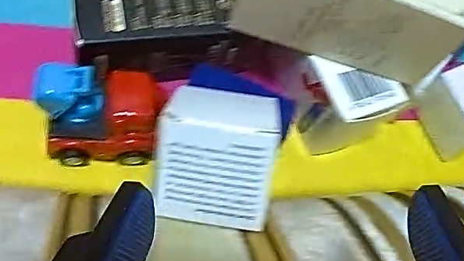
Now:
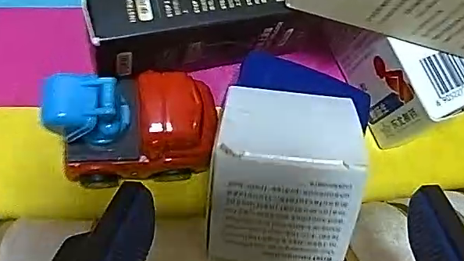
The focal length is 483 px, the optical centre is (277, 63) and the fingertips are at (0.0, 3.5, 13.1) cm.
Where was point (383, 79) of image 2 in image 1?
[309, 91]
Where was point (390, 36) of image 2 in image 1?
[313, 54]
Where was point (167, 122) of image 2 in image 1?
[130, 110]
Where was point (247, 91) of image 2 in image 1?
[191, 88]
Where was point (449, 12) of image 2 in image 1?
[356, 32]
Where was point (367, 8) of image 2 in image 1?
[289, 28]
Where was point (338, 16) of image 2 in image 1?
[268, 36]
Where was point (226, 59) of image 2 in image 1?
[182, 68]
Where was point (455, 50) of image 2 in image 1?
[370, 67]
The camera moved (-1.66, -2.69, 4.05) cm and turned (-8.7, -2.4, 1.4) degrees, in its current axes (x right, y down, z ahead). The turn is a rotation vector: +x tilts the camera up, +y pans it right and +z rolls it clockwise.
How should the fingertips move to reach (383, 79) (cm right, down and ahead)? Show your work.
In image 1: (309, 91)
Lens distortion: small
Without the rotation = (309, 91) rotated by (8.7, 2.4, -1.4) degrees = (329, 16)
Parallax in y = 16 - 79 = -63 px
Pixels from centre = 16 - 63 = -47 px
Depth = (focal length × move down - pixels from centre × move ahead) / parallax = (483 × (-2.69) - (-47) × 4.05) / (-63) = (-1299.27 - (-190.35)) / (-63) = -1108.92 / (-63) = 17.6 cm
Right of the camera = (x - centre x) × depth / focal length = (383 - 277) × 17.6 / 483 = 3.9 cm
Down from the camera = (y - centre y) × depth / focal length = (79 - 63) × 17.6 / 483 = 0.6 cm
Offset = (right, down, depth) - fingertips = (3.9, 0.6, 17.6) - (0.0, 3.5, 13.1) = (3.9, -2.9, 4.5) cm
Is that point where the fingertips would close? no
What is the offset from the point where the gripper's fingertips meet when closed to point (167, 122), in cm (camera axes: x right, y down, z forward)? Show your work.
In image 1: (130, 110)
Lens distortion: small
Without the rotation = (130, 110) rotated by (8.7, 2.4, -1.4) degrees = (153, 40)
Parallax in y = 40 - 122 = -82 px
Pixels from centre = 40 - 63 = -23 px
Depth = (focal length × move down - pixels from centre × move ahead) / parallax = (483 × (-2.69) - (-23) × 4.05) / (-82) = (-1299.27 - (-93.15)) / (-82) = -1206.12 / (-82) = 14.7 cm
Right of the camera = (x - centre x) × depth / focal length = (167 - 277) × 14.7 / 483 = -3.3 cm
Down from the camera = (y - centre y) × depth / focal length = (122 - 63) × 14.7 / 483 = 1.8 cm
Offset = (right, down, depth) - fingertips = (-3.3, 1.8, 14.7) - (0.0, 3.5, 13.1) = (-3.3, -1.7, 1.6) cm
Is that point where the fingertips would close? no
